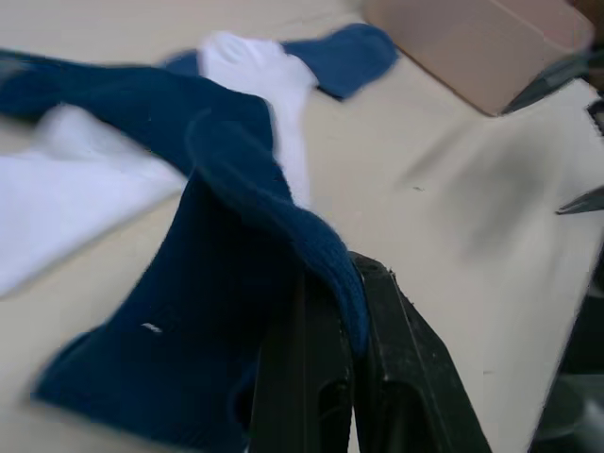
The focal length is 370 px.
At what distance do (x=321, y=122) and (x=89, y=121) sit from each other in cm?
18.4

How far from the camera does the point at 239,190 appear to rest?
75mm

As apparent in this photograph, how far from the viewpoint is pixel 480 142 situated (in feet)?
1.31

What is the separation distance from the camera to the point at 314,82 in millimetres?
346

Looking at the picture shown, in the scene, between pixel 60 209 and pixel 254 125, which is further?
pixel 254 125

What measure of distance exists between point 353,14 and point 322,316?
50.4 centimetres

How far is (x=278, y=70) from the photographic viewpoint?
0.34 meters

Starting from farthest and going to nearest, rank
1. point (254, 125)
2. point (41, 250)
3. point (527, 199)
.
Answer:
point (527, 199), point (254, 125), point (41, 250)

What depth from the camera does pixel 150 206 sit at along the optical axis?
223mm

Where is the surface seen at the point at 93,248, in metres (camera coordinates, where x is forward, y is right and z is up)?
(0.204, -0.115, -0.012)

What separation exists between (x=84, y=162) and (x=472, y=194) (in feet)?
1.02

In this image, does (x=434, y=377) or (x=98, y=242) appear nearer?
(x=434, y=377)

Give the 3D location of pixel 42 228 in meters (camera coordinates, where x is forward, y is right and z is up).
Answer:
(0.192, -0.134, -0.001)

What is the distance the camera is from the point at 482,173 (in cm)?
36.7

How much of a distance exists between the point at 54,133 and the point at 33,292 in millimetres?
88

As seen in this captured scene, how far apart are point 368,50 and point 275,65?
12.7 centimetres

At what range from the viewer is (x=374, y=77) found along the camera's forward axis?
1.300ft

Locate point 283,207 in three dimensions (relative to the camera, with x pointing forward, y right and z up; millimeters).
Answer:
(71, -3, 4)

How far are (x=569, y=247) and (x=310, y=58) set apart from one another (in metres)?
0.31

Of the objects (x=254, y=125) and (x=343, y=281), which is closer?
(x=343, y=281)

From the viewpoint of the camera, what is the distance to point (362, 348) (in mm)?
62

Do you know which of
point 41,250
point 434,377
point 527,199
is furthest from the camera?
point 527,199

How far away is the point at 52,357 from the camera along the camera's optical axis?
16.7 centimetres
